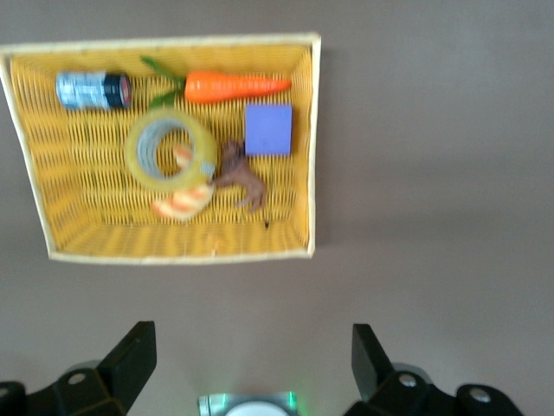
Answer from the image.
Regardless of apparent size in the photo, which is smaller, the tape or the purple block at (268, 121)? The purple block.
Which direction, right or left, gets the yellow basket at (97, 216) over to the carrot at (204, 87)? Right.
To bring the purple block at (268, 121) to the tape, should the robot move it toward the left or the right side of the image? Left.
